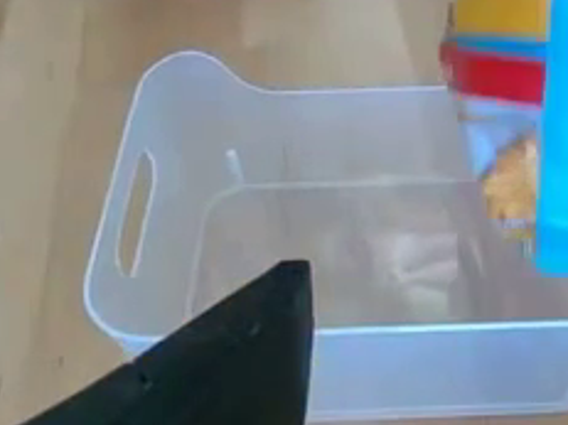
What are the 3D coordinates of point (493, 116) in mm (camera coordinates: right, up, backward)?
(58, 27, -215)

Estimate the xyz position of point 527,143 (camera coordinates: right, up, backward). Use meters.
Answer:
(0.067, 0.019, -0.213)

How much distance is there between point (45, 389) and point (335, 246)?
0.134 m

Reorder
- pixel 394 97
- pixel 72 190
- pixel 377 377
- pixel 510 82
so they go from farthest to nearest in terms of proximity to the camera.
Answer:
pixel 72 190
pixel 394 97
pixel 377 377
pixel 510 82

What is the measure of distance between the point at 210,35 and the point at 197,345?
413 mm

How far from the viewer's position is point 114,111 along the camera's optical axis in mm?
447

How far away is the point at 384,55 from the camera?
1.475 feet

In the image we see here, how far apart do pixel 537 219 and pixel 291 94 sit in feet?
0.548

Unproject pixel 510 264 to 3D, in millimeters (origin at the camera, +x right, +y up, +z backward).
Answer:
(103, -23, -352)

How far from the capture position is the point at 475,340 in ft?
0.825

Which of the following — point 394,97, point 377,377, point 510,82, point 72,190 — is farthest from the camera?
point 72,190

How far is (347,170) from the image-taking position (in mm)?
396

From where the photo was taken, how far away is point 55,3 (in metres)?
0.512

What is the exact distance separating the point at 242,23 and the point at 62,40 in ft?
0.343

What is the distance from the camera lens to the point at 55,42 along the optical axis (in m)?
0.488

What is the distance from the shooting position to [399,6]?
1.555 feet

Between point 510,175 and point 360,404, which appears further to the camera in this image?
point 360,404

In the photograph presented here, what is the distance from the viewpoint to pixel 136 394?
0.239 feet

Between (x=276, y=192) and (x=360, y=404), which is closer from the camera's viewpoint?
(x=360, y=404)

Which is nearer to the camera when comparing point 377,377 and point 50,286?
point 377,377

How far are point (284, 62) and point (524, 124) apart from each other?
259 mm

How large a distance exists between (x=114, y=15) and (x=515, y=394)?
33.5 cm

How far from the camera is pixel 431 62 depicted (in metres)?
0.440
